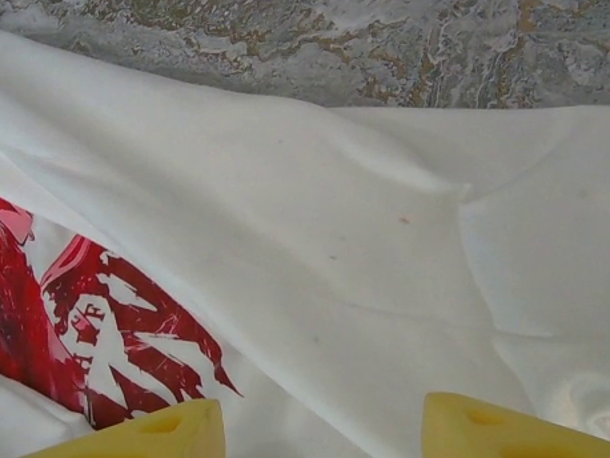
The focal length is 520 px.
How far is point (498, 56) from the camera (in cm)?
16.3
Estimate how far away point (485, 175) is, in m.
0.159
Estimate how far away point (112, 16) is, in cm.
22.3
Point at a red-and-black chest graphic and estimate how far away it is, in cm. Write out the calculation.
Location: (23, 290)
Edges: (6, 376), (82, 235)
Apparent size = sqrt((82 - 6)^2 + (376 - 235)^2) = 160 px
Real size: about 7.0 cm
Distance = focal length * real size / apparent size = 520 * 7.0 / 160 = 22.8 cm
